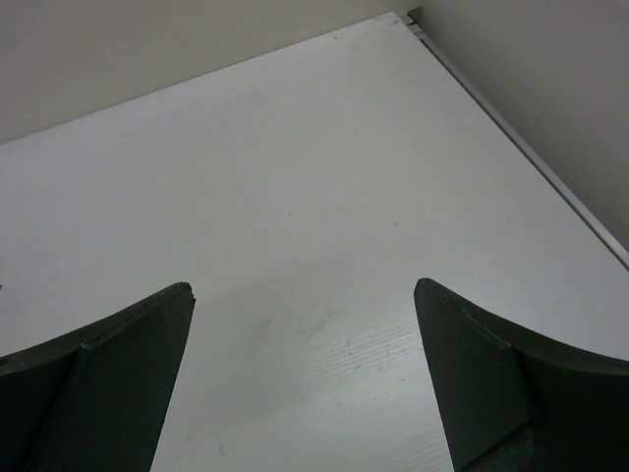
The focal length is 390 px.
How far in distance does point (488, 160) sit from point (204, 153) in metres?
0.365

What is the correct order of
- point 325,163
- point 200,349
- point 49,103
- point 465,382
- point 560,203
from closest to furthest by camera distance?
point 465,382
point 200,349
point 560,203
point 325,163
point 49,103

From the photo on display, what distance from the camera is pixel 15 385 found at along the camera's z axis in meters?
0.063

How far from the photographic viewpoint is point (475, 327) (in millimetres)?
94

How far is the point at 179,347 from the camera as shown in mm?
134

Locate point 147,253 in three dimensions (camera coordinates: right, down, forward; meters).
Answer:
(-0.199, 0.017, 0.458)

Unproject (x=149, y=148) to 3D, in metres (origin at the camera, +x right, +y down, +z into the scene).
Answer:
(-0.237, -0.128, 0.549)

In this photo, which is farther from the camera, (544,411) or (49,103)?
(49,103)

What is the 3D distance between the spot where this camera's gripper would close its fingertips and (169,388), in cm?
5.7

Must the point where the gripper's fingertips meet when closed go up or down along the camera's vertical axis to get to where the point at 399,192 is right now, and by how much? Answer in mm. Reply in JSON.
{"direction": "up", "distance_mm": 74}

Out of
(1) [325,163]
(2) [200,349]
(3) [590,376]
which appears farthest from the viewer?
(1) [325,163]

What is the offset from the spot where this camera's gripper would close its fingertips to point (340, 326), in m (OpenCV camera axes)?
(0.029, 0.067, 0.233)

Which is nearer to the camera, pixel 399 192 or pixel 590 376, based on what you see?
pixel 590 376

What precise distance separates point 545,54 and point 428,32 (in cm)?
27.4

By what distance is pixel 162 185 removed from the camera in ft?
1.672

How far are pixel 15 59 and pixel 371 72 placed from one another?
0.488 m

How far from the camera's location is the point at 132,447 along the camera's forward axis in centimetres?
10.0

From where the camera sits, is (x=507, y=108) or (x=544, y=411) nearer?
(x=544, y=411)

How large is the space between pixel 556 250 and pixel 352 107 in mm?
311

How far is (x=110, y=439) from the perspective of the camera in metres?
0.090

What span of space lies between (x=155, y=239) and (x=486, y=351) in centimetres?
44.5

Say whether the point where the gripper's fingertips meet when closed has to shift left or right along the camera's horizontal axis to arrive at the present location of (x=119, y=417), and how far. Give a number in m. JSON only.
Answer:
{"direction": "left", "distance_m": 0.043}

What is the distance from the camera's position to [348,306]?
1.287 feet

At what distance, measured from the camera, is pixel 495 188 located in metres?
0.441

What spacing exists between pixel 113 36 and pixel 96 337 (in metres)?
0.580

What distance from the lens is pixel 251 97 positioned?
57.6 cm

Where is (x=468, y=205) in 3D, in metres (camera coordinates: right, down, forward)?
(0.170, -0.038, 0.435)
